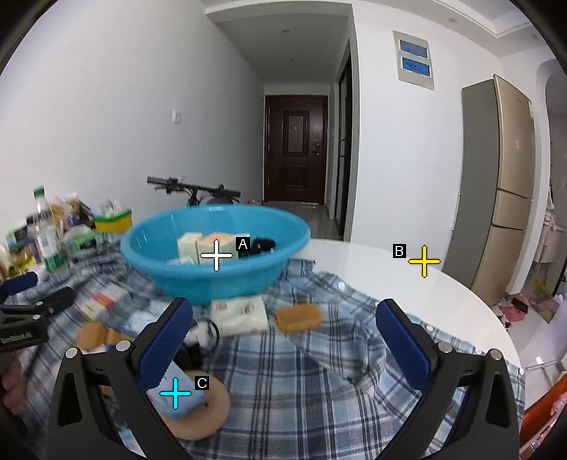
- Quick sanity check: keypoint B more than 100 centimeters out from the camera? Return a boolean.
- true
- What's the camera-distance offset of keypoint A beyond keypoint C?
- roughly 26.4 centimeters
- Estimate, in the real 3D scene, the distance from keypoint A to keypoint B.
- roughly 183.8 centimeters
